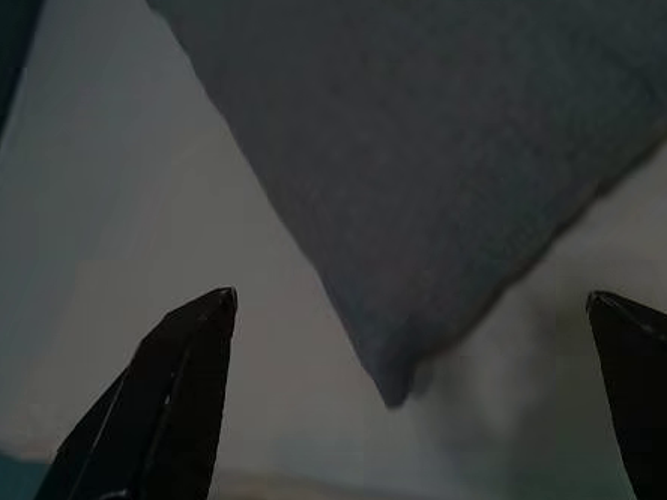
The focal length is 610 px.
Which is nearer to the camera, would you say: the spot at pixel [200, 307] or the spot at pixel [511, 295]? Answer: The spot at pixel [200, 307]
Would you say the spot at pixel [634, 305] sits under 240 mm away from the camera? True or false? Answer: True
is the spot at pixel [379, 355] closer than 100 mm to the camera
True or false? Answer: False
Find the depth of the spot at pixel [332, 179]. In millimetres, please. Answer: Approx. 281 mm
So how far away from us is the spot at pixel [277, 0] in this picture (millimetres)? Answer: Approx. 356 mm
